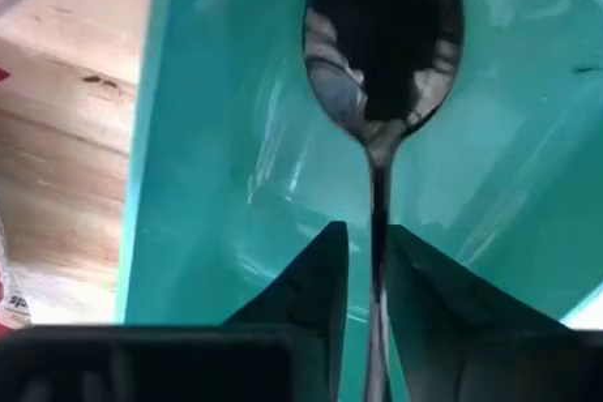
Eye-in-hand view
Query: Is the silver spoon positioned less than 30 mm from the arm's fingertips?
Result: no
